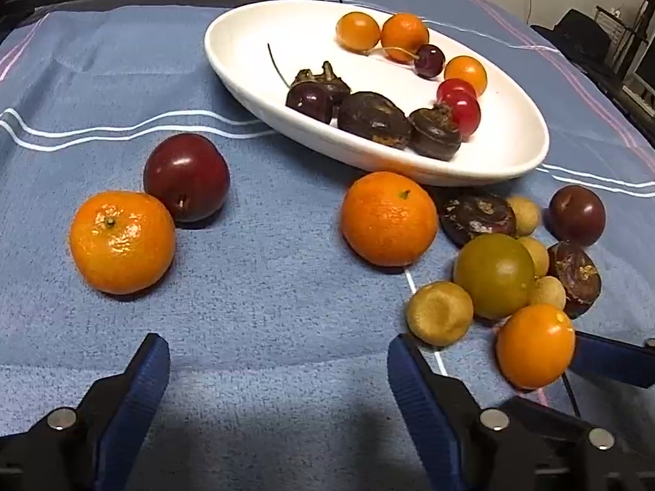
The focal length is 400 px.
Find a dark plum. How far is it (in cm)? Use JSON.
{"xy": [186, 177], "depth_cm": 15.9}
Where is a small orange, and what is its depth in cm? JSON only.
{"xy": [535, 347], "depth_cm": 12.5}
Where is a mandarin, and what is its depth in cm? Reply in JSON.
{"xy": [122, 242], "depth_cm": 13.6}
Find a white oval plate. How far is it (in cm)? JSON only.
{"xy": [257, 31], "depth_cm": 28.7}
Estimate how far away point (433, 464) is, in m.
0.074
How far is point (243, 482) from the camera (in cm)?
11.2
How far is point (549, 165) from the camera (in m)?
0.264
